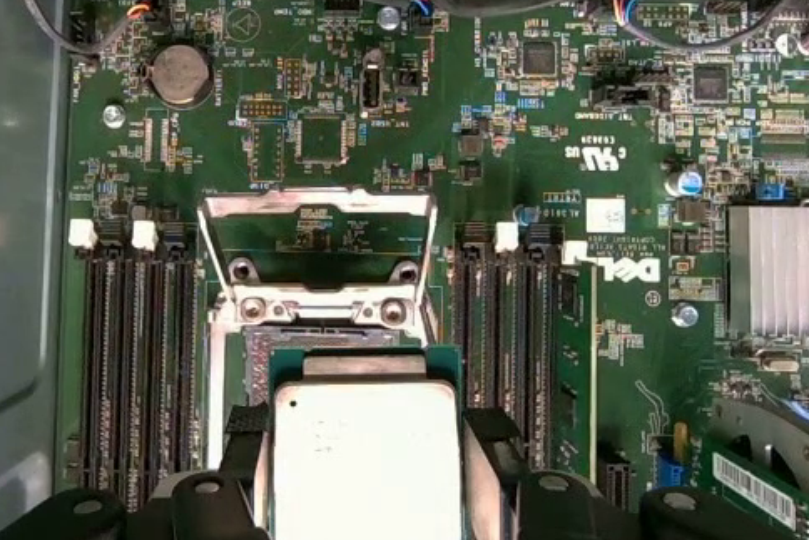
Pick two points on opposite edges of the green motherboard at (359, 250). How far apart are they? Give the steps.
Actual size ~ 22.2 cm
Edge pixels: (68, 250), (731, 252)
Apparent size = sqrt((731 - 68)**2 + (252 - 250)**2) = 663 px
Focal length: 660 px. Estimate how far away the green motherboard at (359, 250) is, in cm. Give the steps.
Depth = focal length * actual size / apparent size = 660 * 22.2 / 663 = 22.1 cm
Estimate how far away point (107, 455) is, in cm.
22.2
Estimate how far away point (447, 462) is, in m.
0.140
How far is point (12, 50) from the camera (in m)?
0.199
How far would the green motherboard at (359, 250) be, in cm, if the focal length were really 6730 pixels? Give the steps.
Depth = focal length * actual size / apparent size = 6730 * 22.2 / 663 = 225.3 cm
